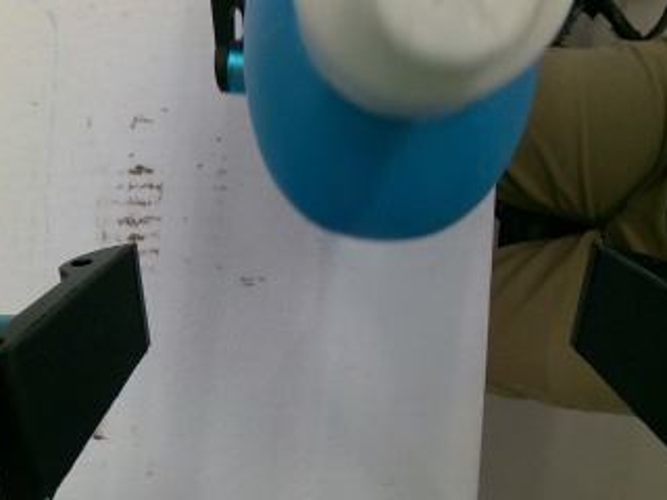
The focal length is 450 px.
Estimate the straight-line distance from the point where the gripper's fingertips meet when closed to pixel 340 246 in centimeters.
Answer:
19.0

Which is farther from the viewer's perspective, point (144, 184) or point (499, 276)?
point (499, 276)

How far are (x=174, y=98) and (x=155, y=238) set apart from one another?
0.310ft

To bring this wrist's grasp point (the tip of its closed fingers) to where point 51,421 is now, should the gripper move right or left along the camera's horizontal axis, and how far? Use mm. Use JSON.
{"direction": "left", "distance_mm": 48}

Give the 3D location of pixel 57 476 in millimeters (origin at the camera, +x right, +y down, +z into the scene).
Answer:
(-41, 34, 66)

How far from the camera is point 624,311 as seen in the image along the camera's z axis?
8.6 centimetres

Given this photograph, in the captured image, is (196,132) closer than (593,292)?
No

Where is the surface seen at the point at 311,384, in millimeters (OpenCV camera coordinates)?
(-15, 90, 302)

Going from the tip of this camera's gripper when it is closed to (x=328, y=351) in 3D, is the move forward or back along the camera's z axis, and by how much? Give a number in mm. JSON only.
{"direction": "forward", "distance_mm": 189}

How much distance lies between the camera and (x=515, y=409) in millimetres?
958

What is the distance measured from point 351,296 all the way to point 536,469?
0.890 metres

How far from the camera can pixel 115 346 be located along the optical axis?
0.085m

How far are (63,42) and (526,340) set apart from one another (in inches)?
17.42

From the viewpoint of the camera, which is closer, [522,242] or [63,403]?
[63,403]

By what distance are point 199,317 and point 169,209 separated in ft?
0.246

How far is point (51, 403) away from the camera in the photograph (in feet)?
0.214

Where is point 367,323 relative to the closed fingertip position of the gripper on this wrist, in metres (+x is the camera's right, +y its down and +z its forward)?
(0.017, 0.042, 0.190)

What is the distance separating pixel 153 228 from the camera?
29.8 cm

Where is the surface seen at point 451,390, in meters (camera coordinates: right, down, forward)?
(0.079, 0.095, 0.306)

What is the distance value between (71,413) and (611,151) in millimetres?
493

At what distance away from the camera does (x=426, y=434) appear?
30.5cm

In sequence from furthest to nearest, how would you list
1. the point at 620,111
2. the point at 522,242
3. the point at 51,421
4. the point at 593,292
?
the point at 522,242 → the point at 620,111 → the point at 593,292 → the point at 51,421

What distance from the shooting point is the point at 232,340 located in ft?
0.984

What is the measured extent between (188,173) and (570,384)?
388mm

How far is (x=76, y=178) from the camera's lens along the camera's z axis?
0.296 metres

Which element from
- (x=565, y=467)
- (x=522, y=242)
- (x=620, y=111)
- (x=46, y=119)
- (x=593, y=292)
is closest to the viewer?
(x=593, y=292)

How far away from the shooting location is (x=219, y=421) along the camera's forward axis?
29.9 cm
